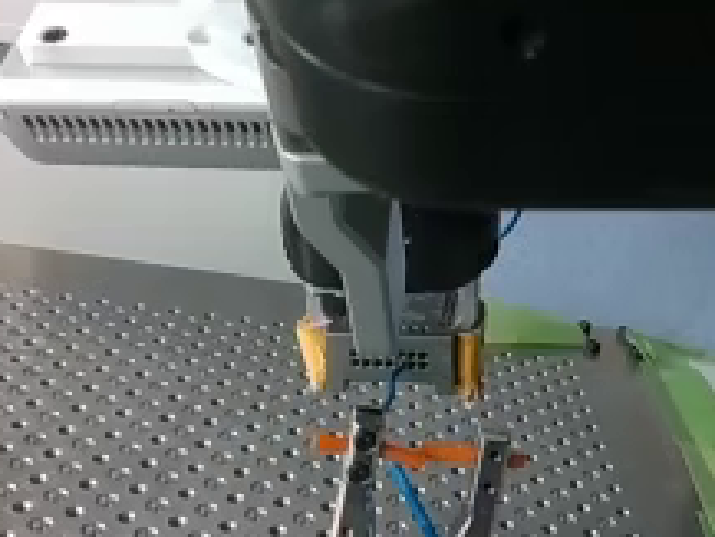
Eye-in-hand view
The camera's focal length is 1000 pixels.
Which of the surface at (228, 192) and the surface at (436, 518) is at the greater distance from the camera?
The surface at (228, 192)
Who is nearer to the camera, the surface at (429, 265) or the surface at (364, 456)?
The surface at (364, 456)
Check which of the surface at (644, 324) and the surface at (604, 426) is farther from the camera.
The surface at (644, 324)
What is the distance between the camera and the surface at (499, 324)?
64.9cm
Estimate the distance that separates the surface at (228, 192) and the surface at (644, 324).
56.8cm
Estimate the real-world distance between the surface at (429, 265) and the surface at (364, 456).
13.5cm
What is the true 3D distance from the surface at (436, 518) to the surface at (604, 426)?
14.3cm
